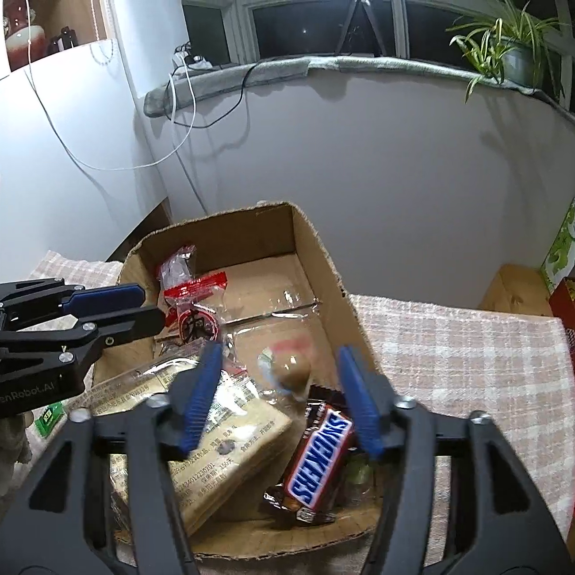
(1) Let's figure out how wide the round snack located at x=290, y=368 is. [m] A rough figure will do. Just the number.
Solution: 0.03
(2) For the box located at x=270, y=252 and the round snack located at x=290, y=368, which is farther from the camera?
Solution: box
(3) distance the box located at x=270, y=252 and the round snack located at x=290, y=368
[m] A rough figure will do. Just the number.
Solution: 0.14
